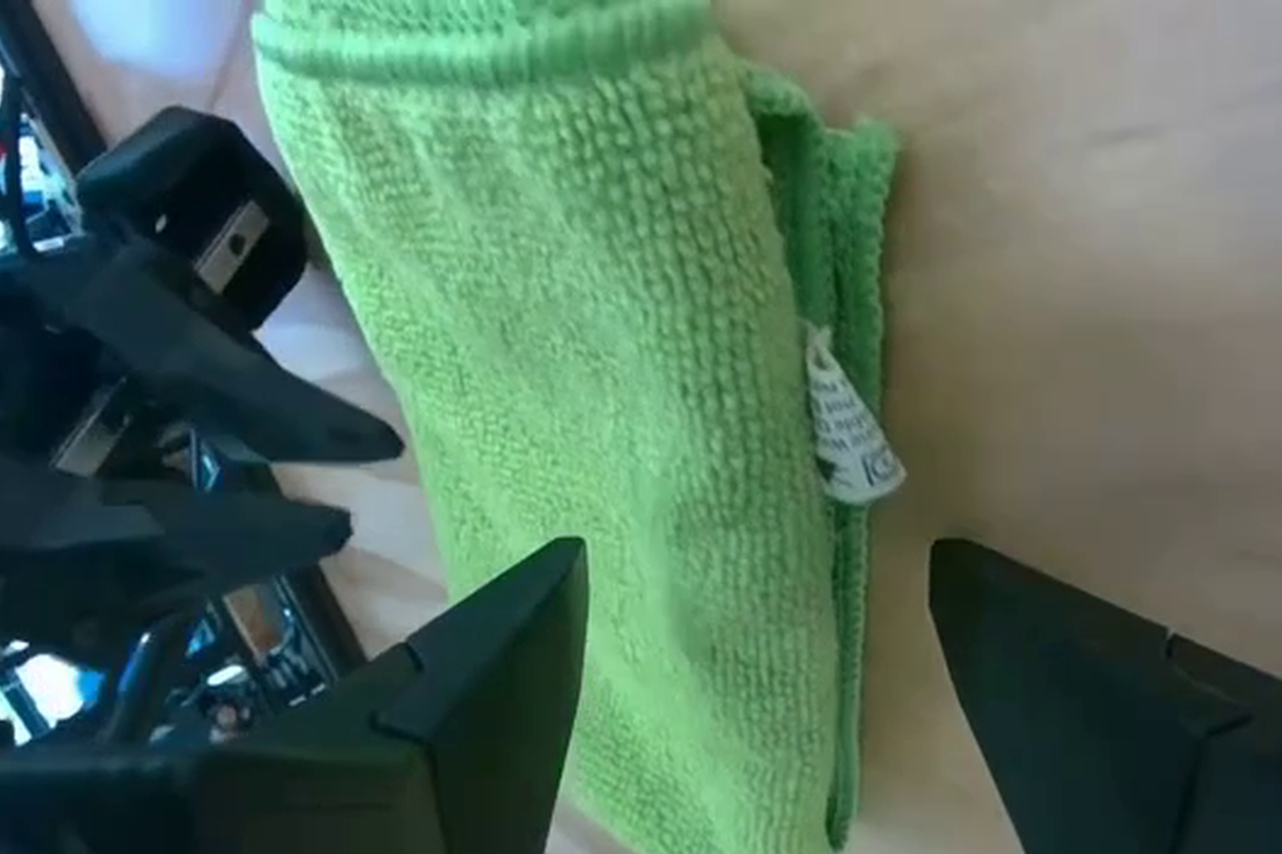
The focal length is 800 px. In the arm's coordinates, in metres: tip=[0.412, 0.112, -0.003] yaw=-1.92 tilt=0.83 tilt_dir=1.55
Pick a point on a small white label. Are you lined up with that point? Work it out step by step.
Small white label: pixel (864, 473)
Where the gripper would land if lowered vertically: (783, 571)
Gap right in the picture ~ 0.009 m
Gap up in the picture ~ 0.021 m
Picture right, in the arm's axes = (cos(yaw), sin(yaw)) = (cos(-1.92), sin(-1.92)) = (-0.342, -0.940)
Picture up, in the arm's axes = (-sin(yaw), cos(yaw)) = (0.940, -0.342)
Move = gap right * picture right + gap up * picture up = 0.009 * (-0.342, -0.940) + 0.021 * (0.940, -0.342) = (0.017, -0.016) m
Target = tip + move = (0.412, 0.112) + (0.017, -0.016) = (0.429, 0.096) m
Length of the move = sqrt(0.017**2 + (-0.016)**2) = 0.023 m
Lined up (within 0.02 m)? 0.023 >= 0.02, so no
